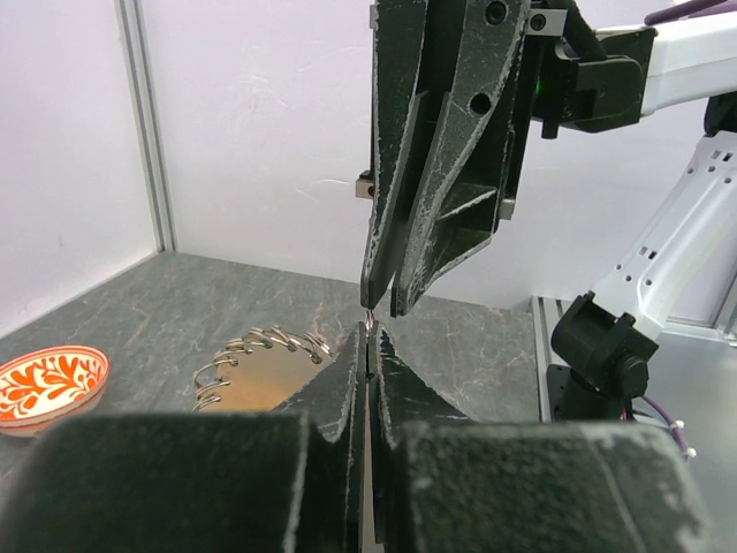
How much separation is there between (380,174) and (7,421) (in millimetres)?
443

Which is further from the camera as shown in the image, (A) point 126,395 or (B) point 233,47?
(B) point 233,47

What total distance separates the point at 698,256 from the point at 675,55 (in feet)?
0.666

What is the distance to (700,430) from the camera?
1.685 ft

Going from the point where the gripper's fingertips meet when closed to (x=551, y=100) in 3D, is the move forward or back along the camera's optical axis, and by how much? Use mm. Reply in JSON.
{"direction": "forward", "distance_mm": 114}

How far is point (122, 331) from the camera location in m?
0.633

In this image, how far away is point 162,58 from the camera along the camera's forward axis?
30.47 inches

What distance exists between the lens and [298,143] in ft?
2.548

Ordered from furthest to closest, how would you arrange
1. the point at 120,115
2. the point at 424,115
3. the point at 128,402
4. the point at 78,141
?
the point at 120,115 > the point at 78,141 > the point at 128,402 > the point at 424,115

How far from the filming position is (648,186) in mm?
673

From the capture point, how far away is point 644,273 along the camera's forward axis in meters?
0.423

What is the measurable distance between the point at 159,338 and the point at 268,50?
48.1cm

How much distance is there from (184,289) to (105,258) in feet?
0.575

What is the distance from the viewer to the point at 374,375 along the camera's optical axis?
103 millimetres

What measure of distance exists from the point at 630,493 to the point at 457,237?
0.169 metres

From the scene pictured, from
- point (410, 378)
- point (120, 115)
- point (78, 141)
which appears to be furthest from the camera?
point (120, 115)

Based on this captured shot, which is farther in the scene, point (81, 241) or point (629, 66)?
point (81, 241)

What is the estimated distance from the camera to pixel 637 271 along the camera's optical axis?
16.85 inches

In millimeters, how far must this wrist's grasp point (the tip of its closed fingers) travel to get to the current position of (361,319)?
565

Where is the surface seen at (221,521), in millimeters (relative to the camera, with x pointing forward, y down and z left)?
(29, 16, 10)

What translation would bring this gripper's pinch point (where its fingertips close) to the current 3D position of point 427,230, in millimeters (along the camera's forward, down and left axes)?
(11, -35, -20)

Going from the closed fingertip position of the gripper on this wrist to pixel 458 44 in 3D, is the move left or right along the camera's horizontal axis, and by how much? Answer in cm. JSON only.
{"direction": "right", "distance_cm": 3.3}

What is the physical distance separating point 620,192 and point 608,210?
3.0cm

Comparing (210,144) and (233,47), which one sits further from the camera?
(210,144)

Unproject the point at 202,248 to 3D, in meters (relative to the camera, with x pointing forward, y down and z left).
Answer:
(0.920, -0.061, 0.353)

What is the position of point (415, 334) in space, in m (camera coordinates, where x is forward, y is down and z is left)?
(0.667, 0.083, -0.059)

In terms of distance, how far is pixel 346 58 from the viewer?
700mm
